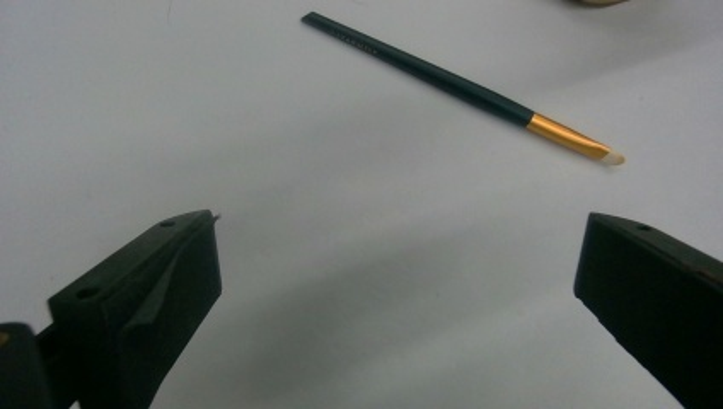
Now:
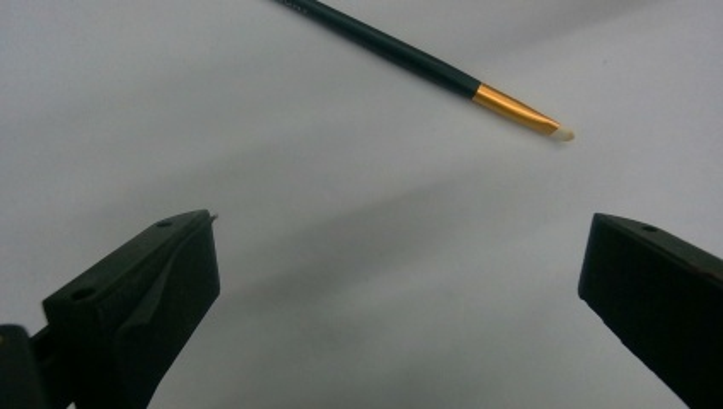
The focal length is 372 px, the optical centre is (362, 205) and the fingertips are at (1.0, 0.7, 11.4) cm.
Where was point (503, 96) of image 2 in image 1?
[556, 124]
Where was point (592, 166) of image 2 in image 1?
[644, 188]
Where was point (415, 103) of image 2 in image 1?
[474, 130]
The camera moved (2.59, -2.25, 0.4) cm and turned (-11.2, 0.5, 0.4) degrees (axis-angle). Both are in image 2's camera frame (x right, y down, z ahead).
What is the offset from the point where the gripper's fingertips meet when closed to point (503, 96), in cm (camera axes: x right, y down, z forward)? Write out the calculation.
Same point in image 1: (556, 124)
Lens distortion: small
With the camera's turn undone = (556, 124) rotated by (11.2, -0.5, -0.4) degrees = (564, 42)
Shift in x = 564 - 503 = 61 px
Pixels from centre = 564 - 362 = 202 px
Depth = (focal length × move right - pixels from centre × move ahead) / shift = (372 × 2.59 - 202 × 0.4) / 61 = (963.48 - 80.8) / 61 = 882.68 / 61 = 14.5 cm
Right of the camera = (x - centre x) × depth / focal length = (503 - 362) × 14.5 / 372 = 5.5 cm
Down from the camera = (y - centre y) × depth / focal length = (96 - 205) × 14.5 / 372 = -4.2 cm
Offset = (right, down, depth) - fingertips = (5.5, -4.2, 14.5) - (1.0, 0.7, 11.4) = (4.5, -4.9, 3.1) cm
Between the fingers? no
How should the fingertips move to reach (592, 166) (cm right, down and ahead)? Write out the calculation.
Same point in image 1: (644, 188)
Lens distortion: small
With the camera's turn undone = (644, 188) rotated by (11.2, -0.5, -0.4) degrees = (647, 112)
Shift in x = 647 - 592 = 55 px
Pixels from centre = 647 - 362 = 285 px
Depth = (focal length × move right - pixels from centre × move ahead) / shift = (372 × 2.59 - 285 × 0.4) / 55 = (963.48 - 114) / 55 = 849.48 / 55 = 15.4 cm
Right of the camera = (x - centre x) × depth / focal length = (592 - 362) × 15.4 / 372 = 9.5 cm
Down from the camera = (y - centre y) × depth / focal length = (166 - 205) × 15.4 / 372 = -1.6 cm
Offset = (right, down, depth) - fingertips = (9.5, -1.6, 15.4) - (1.0, 0.7, 11.4) = (8.5, -2.3, 4.0) cm
Between the fingers? no
